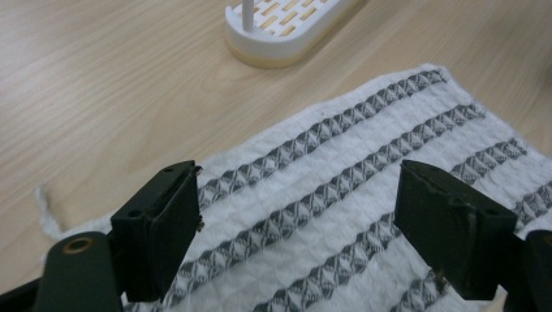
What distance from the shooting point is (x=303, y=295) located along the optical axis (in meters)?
0.139

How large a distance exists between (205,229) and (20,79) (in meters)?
0.173

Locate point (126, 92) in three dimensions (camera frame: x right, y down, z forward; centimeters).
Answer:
(-10.3, -4.4, 19.5)

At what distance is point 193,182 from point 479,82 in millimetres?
239

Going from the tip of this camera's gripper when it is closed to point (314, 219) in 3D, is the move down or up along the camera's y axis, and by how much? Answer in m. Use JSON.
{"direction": "down", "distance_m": 0.028}

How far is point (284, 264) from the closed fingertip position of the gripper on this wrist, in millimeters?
58

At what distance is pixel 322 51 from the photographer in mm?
229

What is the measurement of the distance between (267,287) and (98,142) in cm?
13.4

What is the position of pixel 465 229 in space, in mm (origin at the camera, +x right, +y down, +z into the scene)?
(46, 18, 68)

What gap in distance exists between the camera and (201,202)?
6.27 inches

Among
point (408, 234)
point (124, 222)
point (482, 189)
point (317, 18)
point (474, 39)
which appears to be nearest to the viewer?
point (124, 222)

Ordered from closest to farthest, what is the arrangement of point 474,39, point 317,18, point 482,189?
point 482,189 < point 317,18 < point 474,39

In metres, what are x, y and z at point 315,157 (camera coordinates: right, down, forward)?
(0.025, 0.001, 0.178)

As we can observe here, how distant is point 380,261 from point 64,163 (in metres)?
0.189

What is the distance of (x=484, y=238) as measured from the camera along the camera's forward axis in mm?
65

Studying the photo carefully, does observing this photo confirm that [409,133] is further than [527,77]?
No

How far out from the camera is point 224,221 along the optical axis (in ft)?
0.507

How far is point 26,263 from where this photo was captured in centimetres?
13.8

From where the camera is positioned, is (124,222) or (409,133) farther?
(409,133)

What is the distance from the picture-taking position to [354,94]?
0.671 ft

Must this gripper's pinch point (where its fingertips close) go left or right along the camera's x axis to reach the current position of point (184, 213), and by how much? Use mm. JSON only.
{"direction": "left", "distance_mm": 37}

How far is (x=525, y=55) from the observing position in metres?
0.242

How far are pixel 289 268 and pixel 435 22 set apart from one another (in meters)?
0.255

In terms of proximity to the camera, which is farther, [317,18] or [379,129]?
[317,18]

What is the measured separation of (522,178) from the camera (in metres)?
0.180

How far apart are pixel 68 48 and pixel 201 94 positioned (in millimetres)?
113

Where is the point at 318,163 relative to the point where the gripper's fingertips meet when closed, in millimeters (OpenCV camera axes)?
(17, -3, 63)
